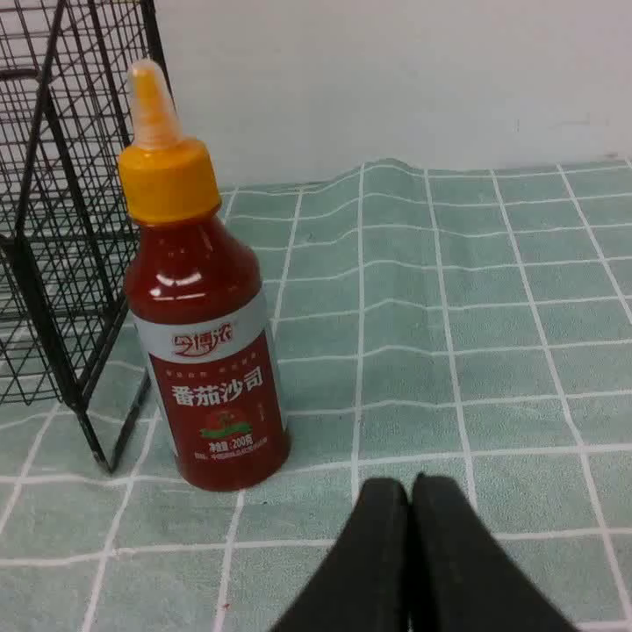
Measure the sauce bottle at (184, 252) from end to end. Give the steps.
Actual size ~ 17.1 cm
Endpoints: (133, 71), (251, 486)
Apparent size = sqrt((251 - 133)**2 + (486 - 71)**2) = 431 px
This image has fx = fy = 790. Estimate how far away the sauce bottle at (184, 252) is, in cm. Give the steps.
Depth = focal length * actual size / apparent size = 790 * 17.1 / 431 = 31.3 cm
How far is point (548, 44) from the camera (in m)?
0.542
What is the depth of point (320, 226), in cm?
53.1
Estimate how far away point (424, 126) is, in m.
0.574
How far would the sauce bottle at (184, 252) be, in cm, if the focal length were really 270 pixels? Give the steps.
Depth = focal length * actual size / apparent size = 270 * 17.1 / 431 = 10.7 cm
